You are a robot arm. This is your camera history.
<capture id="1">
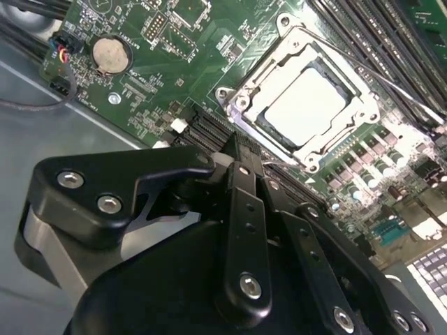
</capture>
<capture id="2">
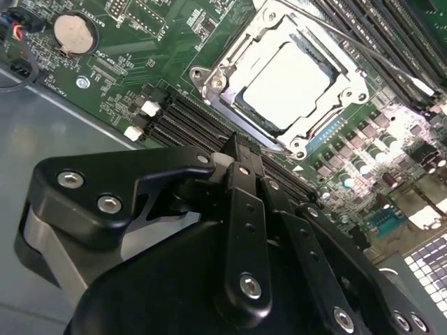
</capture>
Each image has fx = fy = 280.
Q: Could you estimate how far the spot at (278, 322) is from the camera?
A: ~6.5 centimeters
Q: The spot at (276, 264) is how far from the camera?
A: ~8.5 centimeters
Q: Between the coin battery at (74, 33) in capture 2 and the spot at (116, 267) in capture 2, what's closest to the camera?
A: the spot at (116, 267) in capture 2
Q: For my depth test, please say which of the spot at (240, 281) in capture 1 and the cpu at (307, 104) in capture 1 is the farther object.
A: the cpu at (307, 104) in capture 1
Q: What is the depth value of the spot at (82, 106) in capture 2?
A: ~17.8 centimeters
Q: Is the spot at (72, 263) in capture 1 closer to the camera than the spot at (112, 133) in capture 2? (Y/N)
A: Y
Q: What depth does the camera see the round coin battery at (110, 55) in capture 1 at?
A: ~16.1 centimeters
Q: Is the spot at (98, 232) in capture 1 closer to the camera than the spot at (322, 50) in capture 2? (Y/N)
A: Y
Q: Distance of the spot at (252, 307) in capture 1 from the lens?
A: ~6.0 centimeters
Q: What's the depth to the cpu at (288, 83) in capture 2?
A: ~16.9 centimeters
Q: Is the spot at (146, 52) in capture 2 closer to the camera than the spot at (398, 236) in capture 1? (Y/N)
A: Y
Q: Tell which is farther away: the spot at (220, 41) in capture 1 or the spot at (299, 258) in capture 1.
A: the spot at (220, 41) in capture 1
